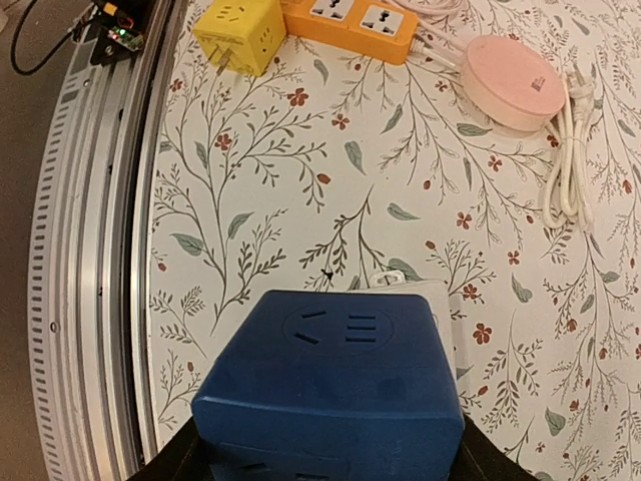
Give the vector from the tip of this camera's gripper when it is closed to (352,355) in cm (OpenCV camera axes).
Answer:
(0.6, -2.5, -1.4)

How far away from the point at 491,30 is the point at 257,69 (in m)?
0.254

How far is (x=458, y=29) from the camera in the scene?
0.295m

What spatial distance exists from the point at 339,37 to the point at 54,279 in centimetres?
36.8

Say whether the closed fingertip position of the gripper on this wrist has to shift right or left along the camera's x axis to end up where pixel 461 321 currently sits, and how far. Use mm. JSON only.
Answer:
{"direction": "right", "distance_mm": 109}

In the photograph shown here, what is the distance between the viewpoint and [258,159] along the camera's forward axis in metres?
0.280

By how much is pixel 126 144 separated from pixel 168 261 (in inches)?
5.16

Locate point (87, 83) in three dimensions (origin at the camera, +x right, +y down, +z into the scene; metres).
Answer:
(-0.278, -0.184, 0.311)

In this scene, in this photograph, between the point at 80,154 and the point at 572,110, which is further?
the point at 80,154

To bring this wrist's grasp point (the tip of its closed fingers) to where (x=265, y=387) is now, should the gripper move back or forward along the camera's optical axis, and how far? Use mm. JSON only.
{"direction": "back", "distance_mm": 26}

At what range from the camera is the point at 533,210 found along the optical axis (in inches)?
10.23

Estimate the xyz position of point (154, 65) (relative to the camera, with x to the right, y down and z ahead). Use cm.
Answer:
(-18.2, -18.8, 30.9)

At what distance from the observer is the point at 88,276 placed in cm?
27.3

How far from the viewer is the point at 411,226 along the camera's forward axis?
0.264 metres

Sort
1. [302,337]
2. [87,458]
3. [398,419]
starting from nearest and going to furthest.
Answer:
[398,419] → [302,337] → [87,458]

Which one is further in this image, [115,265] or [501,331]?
[115,265]

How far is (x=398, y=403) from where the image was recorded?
62 mm

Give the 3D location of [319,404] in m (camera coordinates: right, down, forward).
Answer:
(0.000, 0.033, 0.062)

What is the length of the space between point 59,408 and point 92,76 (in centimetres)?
37.4

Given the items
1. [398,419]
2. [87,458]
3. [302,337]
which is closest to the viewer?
[398,419]

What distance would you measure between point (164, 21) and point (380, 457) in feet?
1.471

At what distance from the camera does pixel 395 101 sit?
283mm

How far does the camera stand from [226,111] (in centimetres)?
29.1

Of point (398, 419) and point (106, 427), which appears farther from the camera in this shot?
point (106, 427)

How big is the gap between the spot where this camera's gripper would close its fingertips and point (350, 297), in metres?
0.039

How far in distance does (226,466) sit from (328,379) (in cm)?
3.5

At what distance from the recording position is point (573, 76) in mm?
253
